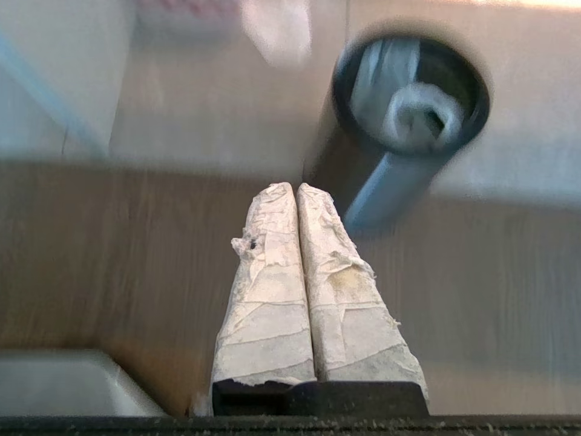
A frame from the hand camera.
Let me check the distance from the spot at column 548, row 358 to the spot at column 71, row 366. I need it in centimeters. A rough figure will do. Approximately 84 cm
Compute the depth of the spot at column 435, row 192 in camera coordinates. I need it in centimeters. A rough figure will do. Approximately 86 cm
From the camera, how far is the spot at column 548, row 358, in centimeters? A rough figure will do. Approximately 79 cm
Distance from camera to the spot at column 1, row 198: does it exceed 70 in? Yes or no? No
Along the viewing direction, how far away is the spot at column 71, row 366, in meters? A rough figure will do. Approximately 0.48 m
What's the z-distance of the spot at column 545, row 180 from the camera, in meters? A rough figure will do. Approximately 0.89 m
